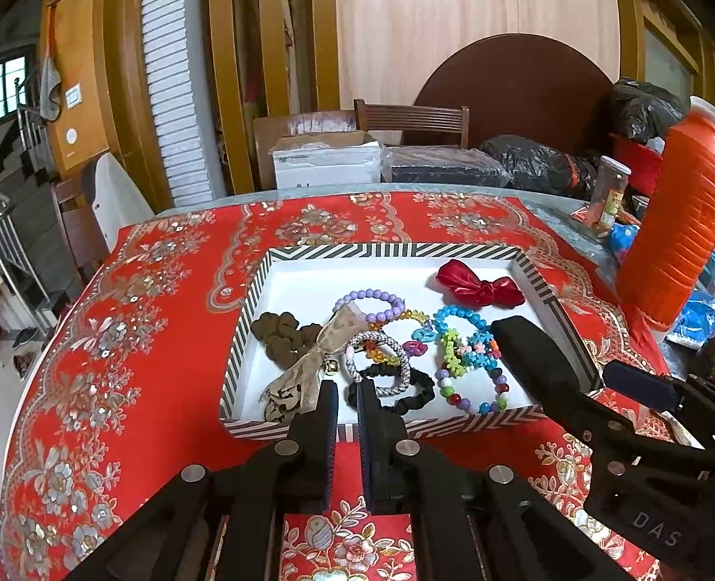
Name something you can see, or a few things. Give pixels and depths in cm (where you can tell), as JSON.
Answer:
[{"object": "black fabric scrunchie", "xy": [414, 401], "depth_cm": 23.0}, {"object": "silver rhinestone bangle", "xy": [380, 361]}, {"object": "small bell", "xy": [331, 366], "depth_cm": 25.6}, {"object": "brown ruffled scrunchie", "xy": [281, 332], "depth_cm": 26.9}]

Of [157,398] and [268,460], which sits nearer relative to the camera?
[268,460]

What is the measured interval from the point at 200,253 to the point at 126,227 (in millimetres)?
277

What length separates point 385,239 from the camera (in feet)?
1.466

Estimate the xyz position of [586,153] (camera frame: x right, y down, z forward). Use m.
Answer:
(0.935, -0.578, 0.878)

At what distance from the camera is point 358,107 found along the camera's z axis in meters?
0.814

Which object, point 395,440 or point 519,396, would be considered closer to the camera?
point 395,440

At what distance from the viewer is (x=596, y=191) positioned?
449 millimetres

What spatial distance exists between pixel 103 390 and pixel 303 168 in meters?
0.607

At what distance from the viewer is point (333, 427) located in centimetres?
9.0

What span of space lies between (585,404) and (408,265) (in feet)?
0.957

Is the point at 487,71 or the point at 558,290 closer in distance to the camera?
the point at 558,290

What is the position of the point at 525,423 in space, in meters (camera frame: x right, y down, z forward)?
(0.148, 0.112, 0.215)

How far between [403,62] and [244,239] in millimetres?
958

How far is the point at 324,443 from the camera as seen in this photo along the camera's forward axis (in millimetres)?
81

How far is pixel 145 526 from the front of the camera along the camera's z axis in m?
0.039

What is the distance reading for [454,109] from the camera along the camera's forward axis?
844 millimetres

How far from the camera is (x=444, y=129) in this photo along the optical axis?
0.885m
